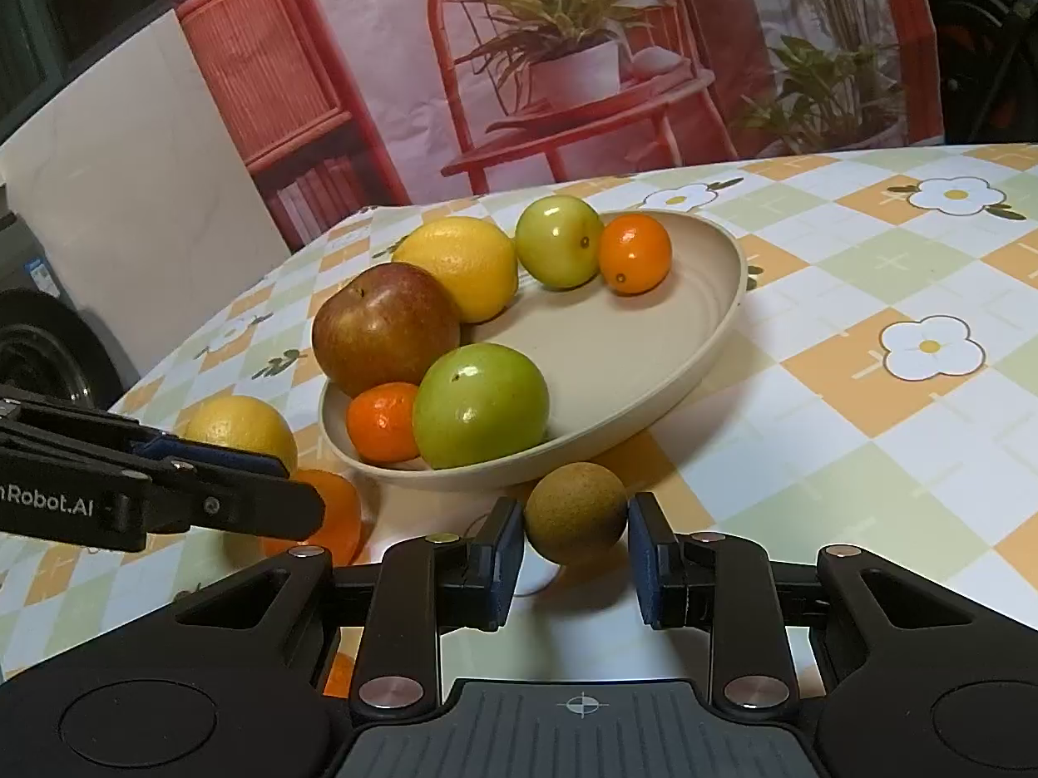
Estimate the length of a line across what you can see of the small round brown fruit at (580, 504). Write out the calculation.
Physical size ≈ 2.7 cm
Endpoints: (554, 563), (598, 464)
Apparent size = √((598 - 554)² + (563 - 464)²) = 108 px
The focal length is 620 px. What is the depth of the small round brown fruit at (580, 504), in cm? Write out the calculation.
Depth = focal length · physical size / apparent size = 620 · 2.7 / 108 = 15.5 cm
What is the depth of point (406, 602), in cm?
7.8
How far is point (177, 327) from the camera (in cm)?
119.6
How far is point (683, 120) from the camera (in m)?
0.954
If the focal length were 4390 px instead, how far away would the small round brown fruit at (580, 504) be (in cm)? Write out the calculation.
Depth = focal length · physical size / apparent size = 4390 · 2.7 / 108 = 109.8 cm
